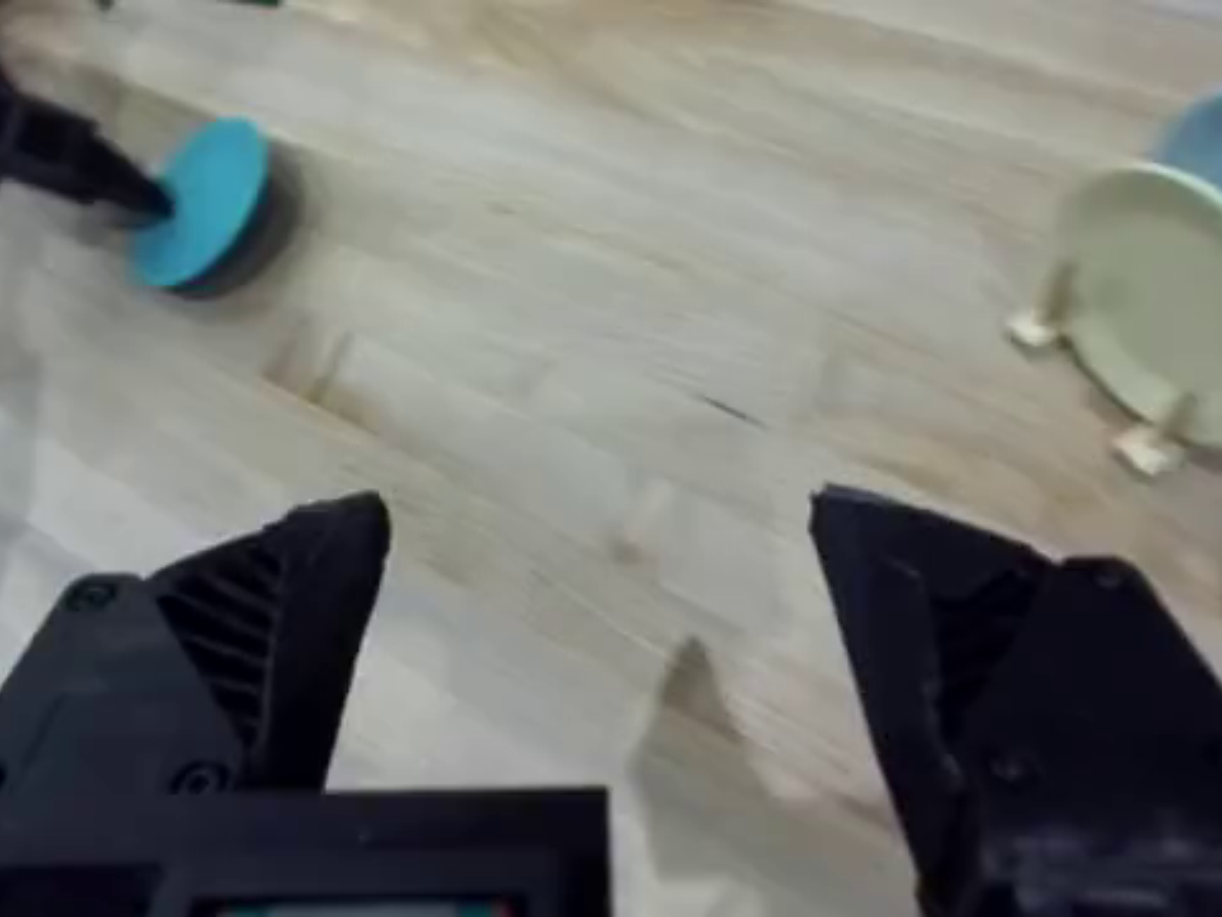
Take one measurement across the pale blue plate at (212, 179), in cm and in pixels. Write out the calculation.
Real span ≈ 11.1 cm
Edges: (161, 286), (245, 119)
Span in the image = sqrt((245 - 161)^2 + (286 - 119)^2) = 187 px
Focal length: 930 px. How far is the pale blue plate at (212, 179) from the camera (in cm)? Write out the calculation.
Distance from the camera = focal length * real span / span in the image = 930 * 11.1 / 187 = 55.2 cm
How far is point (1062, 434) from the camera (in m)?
0.407
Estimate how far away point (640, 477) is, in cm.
45.1
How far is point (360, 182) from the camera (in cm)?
55.5
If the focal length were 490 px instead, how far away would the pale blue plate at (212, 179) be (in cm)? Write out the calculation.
Distance from the camera = focal length * real span / span in the image = 490 * 11.1 / 187 = 29.1 cm
